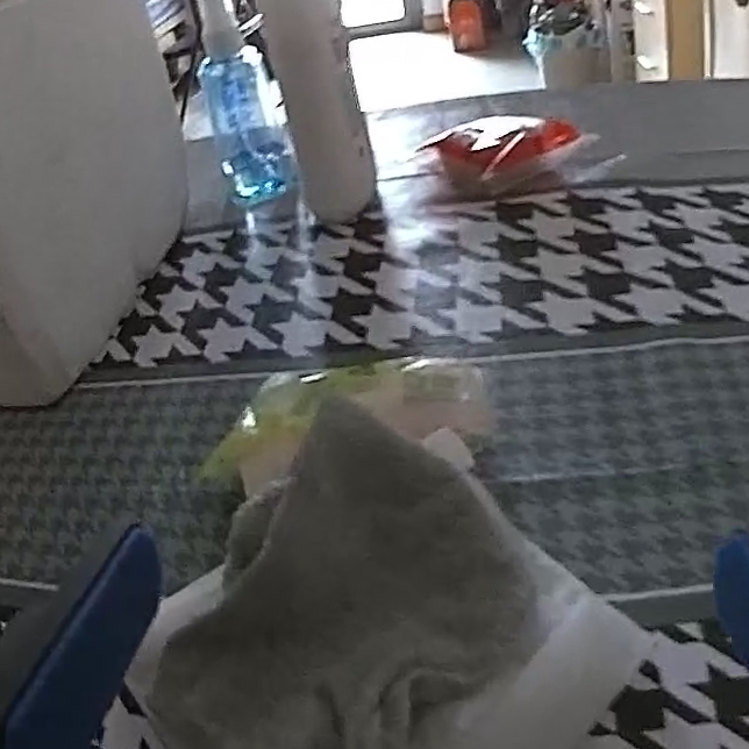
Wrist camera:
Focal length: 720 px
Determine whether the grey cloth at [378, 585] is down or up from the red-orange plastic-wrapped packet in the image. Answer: down
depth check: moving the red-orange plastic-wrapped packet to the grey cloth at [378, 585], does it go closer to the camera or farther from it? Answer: closer
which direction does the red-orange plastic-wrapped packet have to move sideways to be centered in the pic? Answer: left
